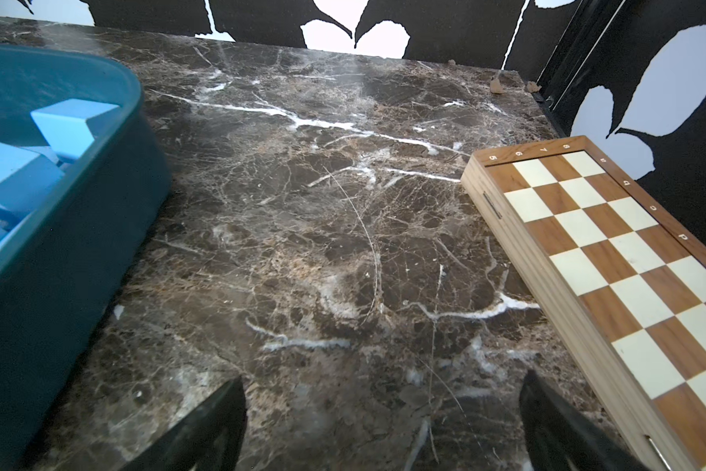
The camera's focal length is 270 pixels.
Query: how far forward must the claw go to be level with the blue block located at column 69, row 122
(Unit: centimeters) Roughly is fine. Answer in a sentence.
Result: Ignoring sideways offset, the blue block located at column 69, row 122 is ahead of the fingertips along the tool axis by 11 cm.
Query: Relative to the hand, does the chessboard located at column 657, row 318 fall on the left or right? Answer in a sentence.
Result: To line up with the chessboard located at column 657, row 318, the gripper must shift right.
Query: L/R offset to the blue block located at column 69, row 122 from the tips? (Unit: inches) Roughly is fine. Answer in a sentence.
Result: The sideways correction needed to align the end effector with the blue block located at column 69, row 122 is 7 in to the left.
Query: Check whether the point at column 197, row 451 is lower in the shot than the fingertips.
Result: Yes.
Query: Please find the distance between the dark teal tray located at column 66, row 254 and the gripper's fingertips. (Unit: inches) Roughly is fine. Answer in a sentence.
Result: Measured at the fingertips, my distance to the dark teal tray located at column 66, row 254 is 6 in.
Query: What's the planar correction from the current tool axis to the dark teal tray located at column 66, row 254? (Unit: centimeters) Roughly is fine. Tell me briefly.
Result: You'd move 13 cm to the left and 3 cm up.
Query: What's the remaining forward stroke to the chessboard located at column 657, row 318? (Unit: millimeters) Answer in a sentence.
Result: Counting only the direction the gripper points, the chessboard located at column 657, row 318 is ahead of the jaw tips by 57 mm.
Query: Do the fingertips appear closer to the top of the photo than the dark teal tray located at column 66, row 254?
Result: No.
